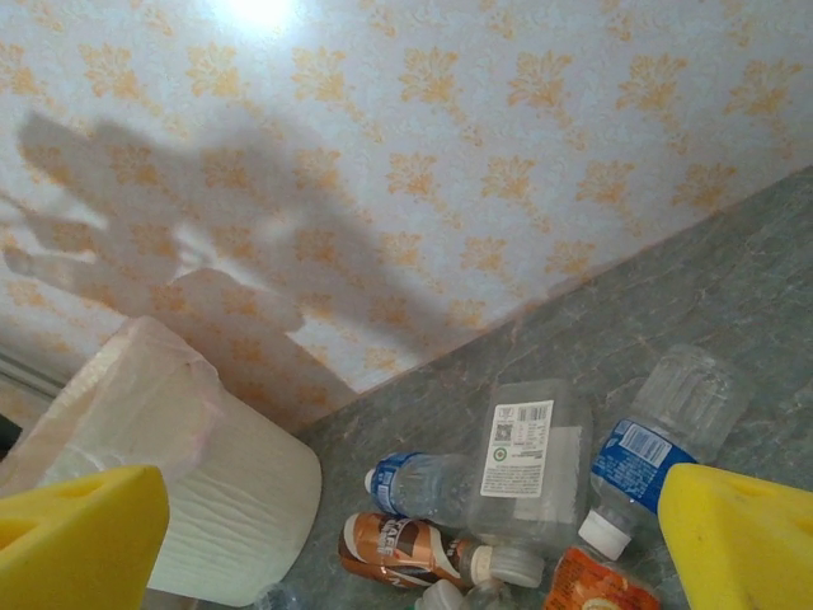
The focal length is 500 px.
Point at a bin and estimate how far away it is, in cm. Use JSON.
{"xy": [191, 508], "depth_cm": 51.8}
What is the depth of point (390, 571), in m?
0.442
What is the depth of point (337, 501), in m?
0.622
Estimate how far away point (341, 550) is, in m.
0.477
